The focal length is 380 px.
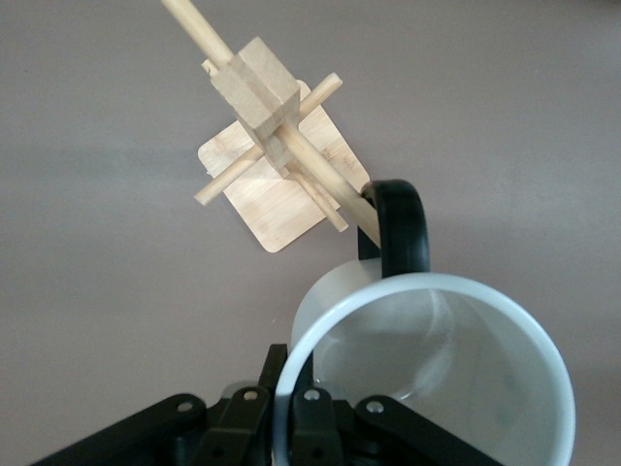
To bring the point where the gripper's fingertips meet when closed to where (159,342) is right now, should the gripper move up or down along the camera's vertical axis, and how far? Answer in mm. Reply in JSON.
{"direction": "down", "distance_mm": 75}

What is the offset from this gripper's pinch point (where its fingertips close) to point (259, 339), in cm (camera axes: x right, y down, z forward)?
(-6.1, 7.2, 33.1)

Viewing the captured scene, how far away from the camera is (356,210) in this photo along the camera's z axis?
0.165m

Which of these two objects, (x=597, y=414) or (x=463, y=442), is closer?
(x=463, y=442)

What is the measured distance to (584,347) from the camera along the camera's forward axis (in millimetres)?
523

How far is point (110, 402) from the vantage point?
1.612 ft

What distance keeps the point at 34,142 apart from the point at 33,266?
0.155 meters

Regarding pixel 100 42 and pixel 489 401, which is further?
pixel 100 42

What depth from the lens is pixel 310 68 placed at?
469mm

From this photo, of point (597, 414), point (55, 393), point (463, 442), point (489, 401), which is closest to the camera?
point (463, 442)

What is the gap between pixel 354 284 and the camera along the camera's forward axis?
0.122 metres

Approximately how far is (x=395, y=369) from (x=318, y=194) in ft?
0.642

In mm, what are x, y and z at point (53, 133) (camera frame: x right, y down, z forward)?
(-320, -128, 459)

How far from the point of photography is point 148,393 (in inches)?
19.42

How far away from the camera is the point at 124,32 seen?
45.4 cm

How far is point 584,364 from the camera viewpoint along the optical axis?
525mm

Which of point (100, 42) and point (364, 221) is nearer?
point (364, 221)

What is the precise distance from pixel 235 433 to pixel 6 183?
528 millimetres

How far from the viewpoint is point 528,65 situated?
48.4cm

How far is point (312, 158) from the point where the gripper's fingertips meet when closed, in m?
0.099

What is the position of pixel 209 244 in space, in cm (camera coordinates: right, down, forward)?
(-13.4, 0.9, 48.1)

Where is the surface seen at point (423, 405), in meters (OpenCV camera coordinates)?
(0.052, 0.079, 0.177)

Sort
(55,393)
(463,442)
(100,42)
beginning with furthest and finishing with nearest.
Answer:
(55,393) → (100,42) → (463,442)

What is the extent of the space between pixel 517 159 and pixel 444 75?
147 mm

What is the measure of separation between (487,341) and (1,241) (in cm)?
55.9

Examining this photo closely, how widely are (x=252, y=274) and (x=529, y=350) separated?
1.290ft

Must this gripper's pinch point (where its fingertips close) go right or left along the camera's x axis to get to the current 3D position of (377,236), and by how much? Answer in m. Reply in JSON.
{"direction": "right", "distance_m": 0.037}
